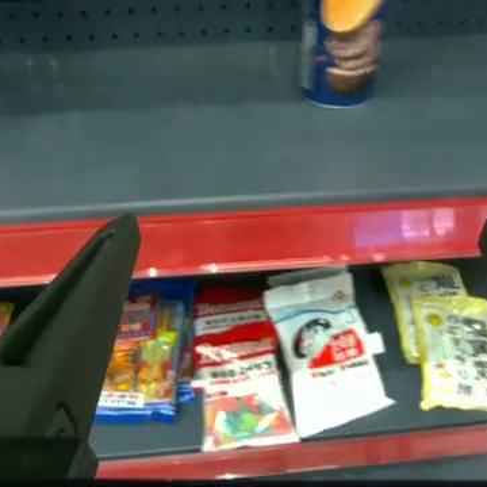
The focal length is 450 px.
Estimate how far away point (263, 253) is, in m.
0.30
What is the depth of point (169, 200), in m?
0.30
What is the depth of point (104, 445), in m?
0.59
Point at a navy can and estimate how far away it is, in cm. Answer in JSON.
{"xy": [341, 22], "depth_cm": 34.0}
